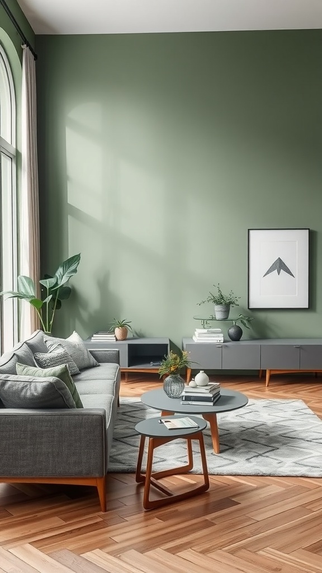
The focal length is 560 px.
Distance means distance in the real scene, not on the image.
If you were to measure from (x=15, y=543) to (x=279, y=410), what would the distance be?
3.01 meters

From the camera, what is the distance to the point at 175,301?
6.72m

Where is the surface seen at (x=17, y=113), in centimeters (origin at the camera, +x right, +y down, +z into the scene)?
(-159, -192, 625)

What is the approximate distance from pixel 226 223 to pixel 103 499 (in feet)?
14.2

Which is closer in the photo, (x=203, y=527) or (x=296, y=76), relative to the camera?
(x=203, y=527)

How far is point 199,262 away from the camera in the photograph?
22.0 feet

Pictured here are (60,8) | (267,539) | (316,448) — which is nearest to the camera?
(267,539)

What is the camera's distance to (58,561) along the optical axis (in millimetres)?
2416

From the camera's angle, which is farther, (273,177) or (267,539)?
(273,177)

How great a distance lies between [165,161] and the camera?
21.9 feet

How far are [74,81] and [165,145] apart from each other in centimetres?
132

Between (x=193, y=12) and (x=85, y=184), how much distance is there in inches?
88.6

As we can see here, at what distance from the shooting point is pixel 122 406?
514 cm

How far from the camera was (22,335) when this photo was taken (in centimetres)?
630

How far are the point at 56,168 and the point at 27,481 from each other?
4526 millimetres

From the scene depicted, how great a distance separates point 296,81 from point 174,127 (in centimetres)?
153

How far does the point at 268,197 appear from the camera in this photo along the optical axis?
6.65 metres

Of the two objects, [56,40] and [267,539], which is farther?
[56,40]

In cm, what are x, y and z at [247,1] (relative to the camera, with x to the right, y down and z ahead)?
(90, -296, 585)

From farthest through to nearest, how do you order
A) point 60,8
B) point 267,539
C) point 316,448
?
point 60,8 > point 316,448 > point 267,539

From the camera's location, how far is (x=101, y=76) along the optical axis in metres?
6.69

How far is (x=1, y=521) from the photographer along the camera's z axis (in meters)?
2.82

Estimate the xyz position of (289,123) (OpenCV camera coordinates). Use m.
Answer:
(1.51, -1.92, 6.62)
